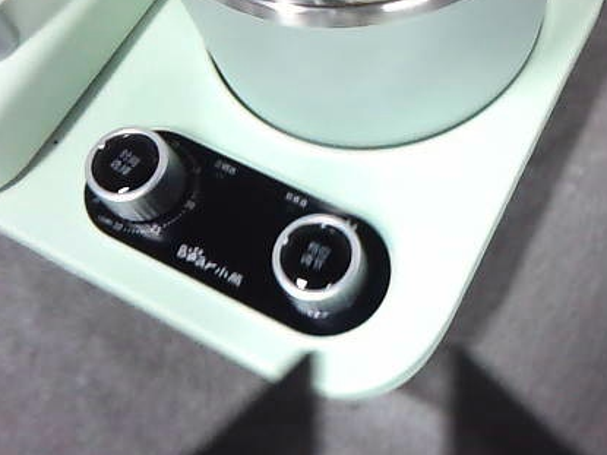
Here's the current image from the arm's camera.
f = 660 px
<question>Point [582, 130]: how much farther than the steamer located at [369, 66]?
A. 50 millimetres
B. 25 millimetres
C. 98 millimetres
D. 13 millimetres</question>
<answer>C</answer>
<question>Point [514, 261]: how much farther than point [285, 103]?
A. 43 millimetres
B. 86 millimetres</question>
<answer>A</answer>
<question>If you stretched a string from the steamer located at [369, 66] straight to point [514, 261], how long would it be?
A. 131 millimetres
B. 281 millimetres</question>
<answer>A</answer>
